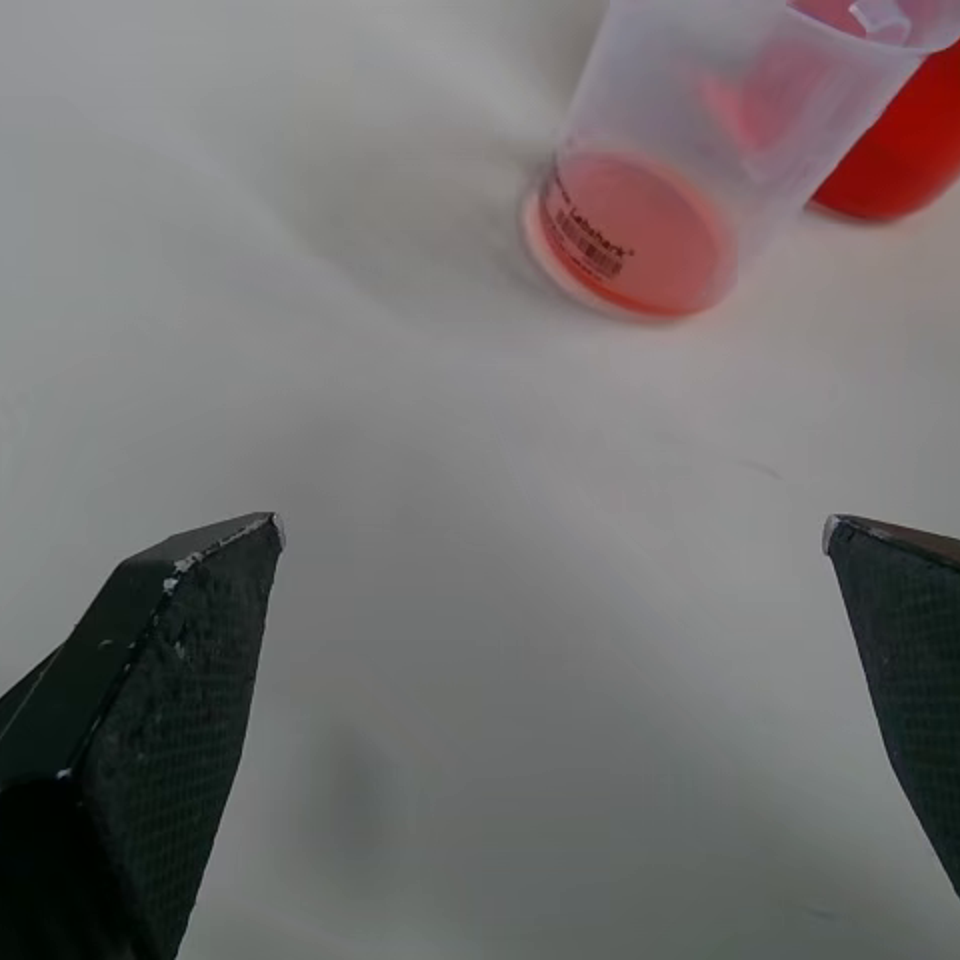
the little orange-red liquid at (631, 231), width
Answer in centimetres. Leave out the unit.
3.6
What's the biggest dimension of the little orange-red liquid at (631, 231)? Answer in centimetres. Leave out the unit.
5.6
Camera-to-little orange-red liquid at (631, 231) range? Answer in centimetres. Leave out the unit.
19.6
